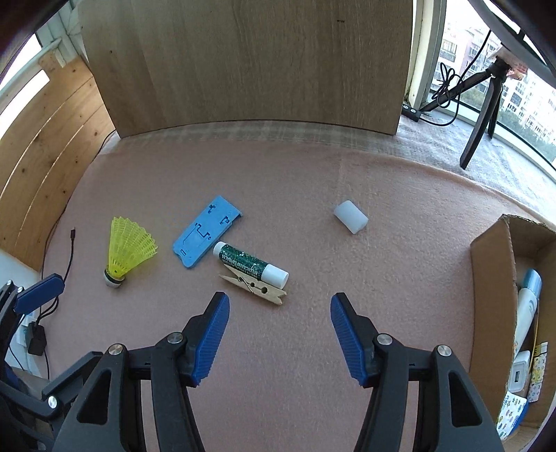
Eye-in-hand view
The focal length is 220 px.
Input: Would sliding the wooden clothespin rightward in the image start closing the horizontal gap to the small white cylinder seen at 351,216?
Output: Yes
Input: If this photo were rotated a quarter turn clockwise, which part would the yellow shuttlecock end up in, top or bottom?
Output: Top
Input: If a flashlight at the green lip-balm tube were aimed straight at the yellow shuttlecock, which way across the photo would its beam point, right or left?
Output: Left
